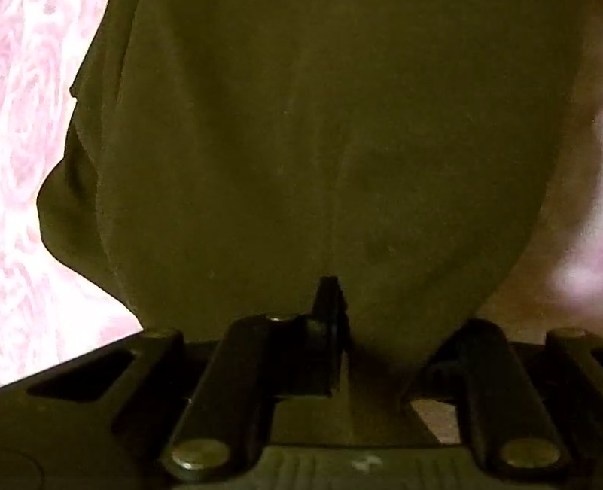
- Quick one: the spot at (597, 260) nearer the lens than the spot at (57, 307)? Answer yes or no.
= yes
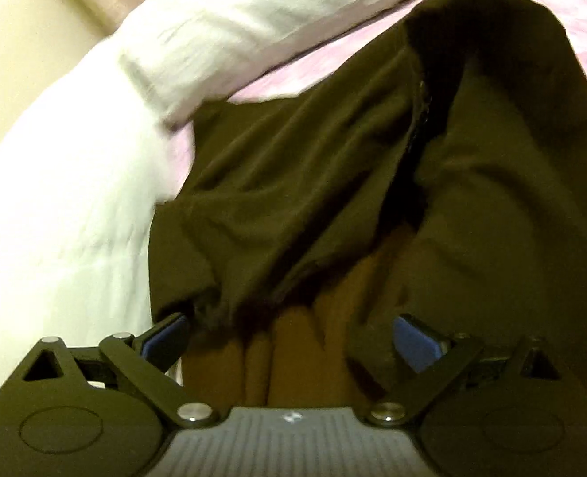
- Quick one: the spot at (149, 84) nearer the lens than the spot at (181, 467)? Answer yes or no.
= no
